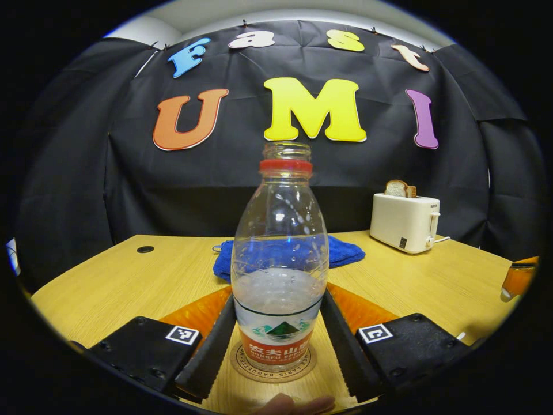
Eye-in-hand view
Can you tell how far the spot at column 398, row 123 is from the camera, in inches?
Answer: 19.5 inches
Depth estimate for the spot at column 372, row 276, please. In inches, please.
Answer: 11.3 inches
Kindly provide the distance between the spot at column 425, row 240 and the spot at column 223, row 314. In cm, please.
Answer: 46.5 centimetres
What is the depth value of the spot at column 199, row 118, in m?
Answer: 0.515 metres
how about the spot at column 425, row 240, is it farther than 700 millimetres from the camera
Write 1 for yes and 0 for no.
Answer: 0
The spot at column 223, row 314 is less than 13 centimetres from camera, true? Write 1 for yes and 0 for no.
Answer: 1
